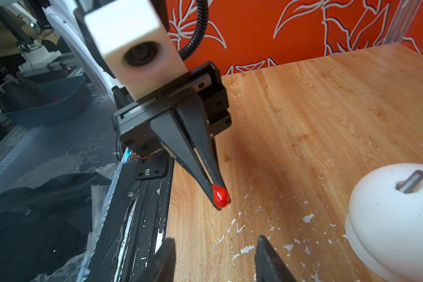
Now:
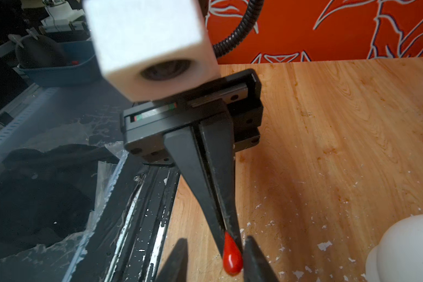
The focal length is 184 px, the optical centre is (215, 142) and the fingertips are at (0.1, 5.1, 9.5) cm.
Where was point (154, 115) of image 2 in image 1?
[139, 109]
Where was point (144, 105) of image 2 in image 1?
[130, 105]
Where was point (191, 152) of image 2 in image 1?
[174, 129]
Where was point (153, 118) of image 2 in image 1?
[139, 112]
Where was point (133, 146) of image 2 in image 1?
[126, 137]
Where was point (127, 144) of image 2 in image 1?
[121, 135]
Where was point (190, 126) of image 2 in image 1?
[169, 110]
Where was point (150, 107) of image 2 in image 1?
[135, 105]
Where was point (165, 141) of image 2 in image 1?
[151, 125]
